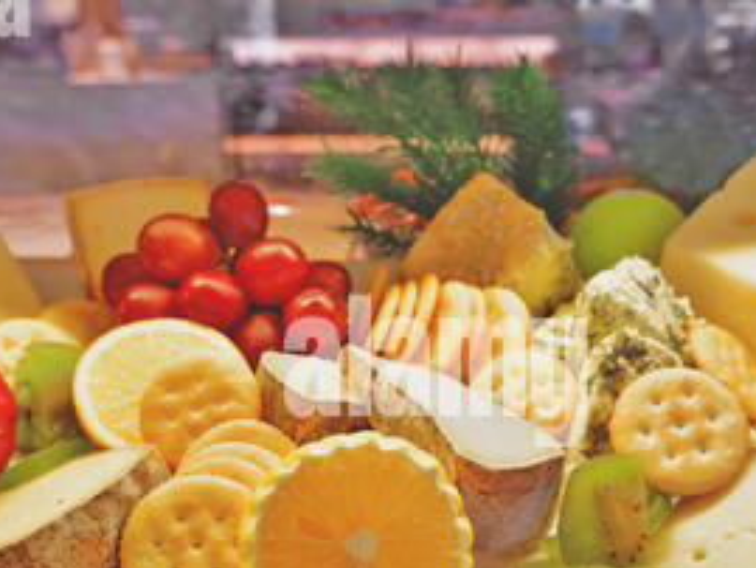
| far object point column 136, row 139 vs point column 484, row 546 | point column 136, row 139 |
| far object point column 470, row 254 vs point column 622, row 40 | point column 622, row 40 |
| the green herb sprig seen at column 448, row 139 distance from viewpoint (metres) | 0.582 |
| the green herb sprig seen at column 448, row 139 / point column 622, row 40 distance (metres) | 0.173 |
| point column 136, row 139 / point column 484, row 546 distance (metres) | 0.342 |
